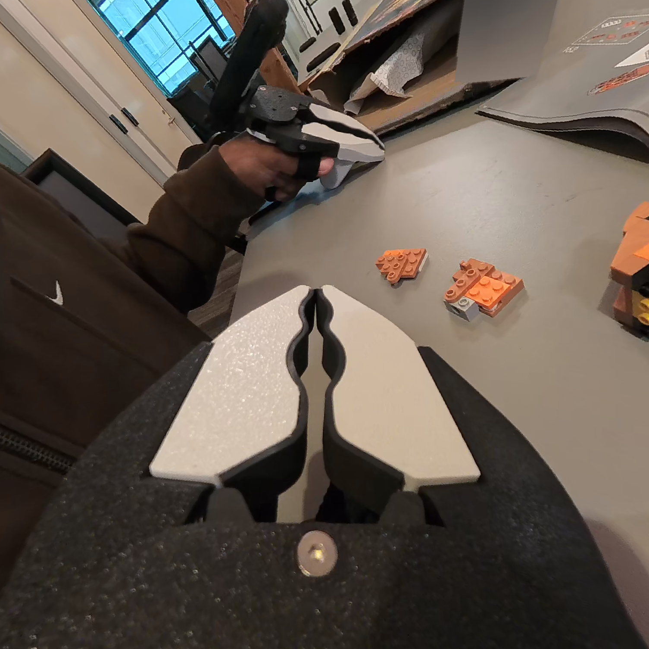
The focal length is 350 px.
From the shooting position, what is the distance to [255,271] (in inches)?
14.66

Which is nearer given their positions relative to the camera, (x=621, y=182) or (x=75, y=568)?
(x=75, y=568)

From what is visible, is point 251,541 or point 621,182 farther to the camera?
point 621,182

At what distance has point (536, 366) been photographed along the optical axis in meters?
0.16

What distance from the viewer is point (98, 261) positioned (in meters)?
0.31

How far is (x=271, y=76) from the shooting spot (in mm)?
2460

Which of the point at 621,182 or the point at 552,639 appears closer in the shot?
the point at 552,639

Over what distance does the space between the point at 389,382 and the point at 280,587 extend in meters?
0.05

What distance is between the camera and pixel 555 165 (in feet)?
0.74

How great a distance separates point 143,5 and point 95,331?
5.81 meters

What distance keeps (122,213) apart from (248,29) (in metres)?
0.51

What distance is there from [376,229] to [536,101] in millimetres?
159

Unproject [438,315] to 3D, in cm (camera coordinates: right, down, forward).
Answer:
(6.6, -0.6, 20.5)

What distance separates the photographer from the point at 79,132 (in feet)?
7.93

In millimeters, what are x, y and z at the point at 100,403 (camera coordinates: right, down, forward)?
(-158, 55, 243)

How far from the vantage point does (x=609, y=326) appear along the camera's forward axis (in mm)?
151

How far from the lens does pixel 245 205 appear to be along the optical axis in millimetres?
397

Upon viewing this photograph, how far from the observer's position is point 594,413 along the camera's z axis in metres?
0.14

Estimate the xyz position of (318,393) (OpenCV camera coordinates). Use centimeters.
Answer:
(-0.5, 4.2, 21.8)

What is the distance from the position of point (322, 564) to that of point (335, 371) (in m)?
0.05

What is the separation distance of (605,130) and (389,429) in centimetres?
26.5
